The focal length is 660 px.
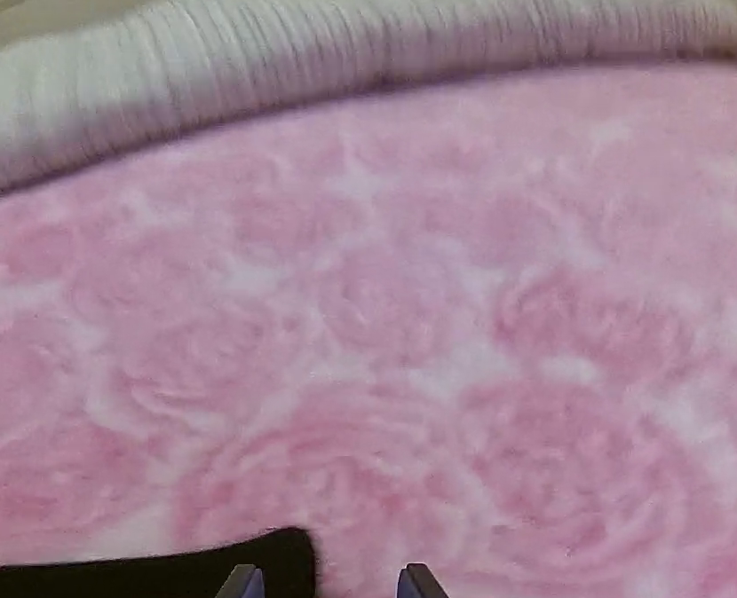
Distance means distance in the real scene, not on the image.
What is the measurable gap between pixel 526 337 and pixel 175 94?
539 mm

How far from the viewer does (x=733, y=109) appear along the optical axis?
2.214 feet

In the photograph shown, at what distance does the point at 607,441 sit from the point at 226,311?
0.24 metres

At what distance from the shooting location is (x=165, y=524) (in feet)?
0.84

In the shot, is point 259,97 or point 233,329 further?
point 259,97

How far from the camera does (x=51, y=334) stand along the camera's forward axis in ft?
1.35

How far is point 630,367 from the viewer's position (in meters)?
0.31

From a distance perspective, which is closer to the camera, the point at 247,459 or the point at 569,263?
the point at 247,459

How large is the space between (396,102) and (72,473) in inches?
22.65

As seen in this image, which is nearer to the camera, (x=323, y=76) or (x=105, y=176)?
(x=105, y=176)

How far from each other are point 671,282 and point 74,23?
197.0 cm

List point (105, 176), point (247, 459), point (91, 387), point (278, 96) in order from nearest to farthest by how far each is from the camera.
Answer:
1. point (247, 459)
2. point (91, 387)
3. point (105, 176)
4. point (278, 96)

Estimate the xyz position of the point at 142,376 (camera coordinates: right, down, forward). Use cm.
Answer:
(-12.7, 4.1, 35.6)

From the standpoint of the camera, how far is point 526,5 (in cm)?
79.0

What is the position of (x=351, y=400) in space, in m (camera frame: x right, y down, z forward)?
(-0.008, 0.049, 0.315)

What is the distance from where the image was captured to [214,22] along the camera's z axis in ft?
2.47

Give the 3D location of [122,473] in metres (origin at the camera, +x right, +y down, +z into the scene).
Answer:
(-0.116, 0.080, 0.290)

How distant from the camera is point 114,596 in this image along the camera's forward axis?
18.6cm

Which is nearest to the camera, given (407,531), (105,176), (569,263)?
(407,531)

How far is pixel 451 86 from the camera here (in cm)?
78.5

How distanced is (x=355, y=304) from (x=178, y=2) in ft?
2.31

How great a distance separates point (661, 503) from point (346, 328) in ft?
0.65

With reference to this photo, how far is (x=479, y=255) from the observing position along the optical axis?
1.401 ft
